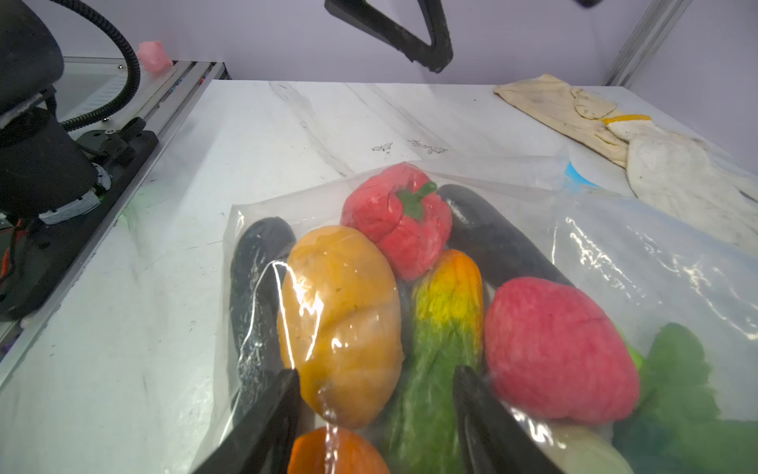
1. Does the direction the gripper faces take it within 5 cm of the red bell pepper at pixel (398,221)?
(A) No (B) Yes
(B)
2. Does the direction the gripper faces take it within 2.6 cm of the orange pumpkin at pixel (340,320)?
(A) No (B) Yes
(B)
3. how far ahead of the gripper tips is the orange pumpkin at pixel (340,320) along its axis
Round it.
2 cm
